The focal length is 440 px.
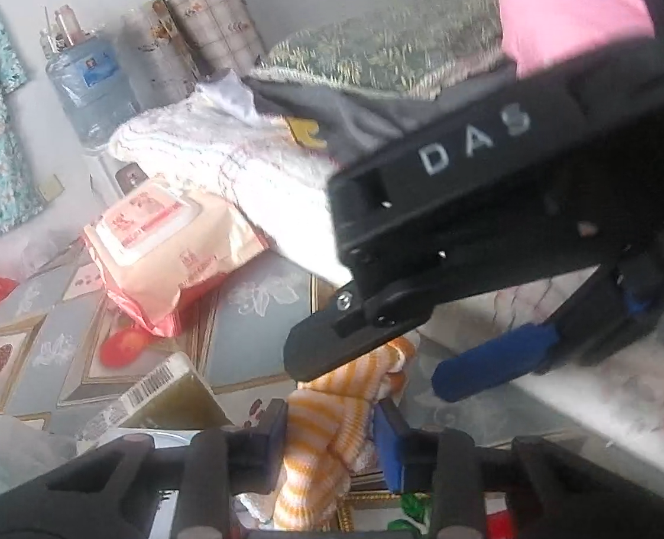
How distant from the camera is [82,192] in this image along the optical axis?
150.8 centimetres

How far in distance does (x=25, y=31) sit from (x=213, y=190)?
1519 mm

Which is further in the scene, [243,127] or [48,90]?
[48,90]

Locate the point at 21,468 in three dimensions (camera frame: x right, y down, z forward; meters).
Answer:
(-0.139, 0.085, 0.146)

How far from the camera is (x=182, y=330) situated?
291mm

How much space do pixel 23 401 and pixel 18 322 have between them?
0.454 ft

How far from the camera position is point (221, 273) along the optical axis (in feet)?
1.005

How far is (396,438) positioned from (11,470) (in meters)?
0.167

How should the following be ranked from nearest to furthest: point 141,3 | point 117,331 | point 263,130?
point 117,331, point 263,130, point 141,3

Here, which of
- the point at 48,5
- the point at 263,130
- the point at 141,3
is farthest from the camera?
the point at 141,3

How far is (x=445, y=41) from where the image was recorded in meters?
0.492

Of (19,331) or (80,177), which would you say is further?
(80,177)

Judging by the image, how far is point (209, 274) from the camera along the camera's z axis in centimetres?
30.1

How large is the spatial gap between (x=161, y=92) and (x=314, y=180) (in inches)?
58.38

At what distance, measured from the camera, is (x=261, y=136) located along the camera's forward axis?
1.141ft

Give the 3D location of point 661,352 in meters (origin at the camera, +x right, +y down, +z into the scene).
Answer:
(0.138, 0.031, 0.145)

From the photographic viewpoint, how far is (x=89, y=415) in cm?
25.5

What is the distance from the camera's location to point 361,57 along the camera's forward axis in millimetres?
475

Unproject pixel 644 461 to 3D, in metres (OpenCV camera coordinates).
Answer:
(0.133, 0.078, 0.140)

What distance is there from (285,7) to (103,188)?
111.5cm

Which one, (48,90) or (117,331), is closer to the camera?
(117,331)

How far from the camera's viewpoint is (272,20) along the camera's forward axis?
1732mm

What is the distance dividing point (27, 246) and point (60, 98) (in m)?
0.570
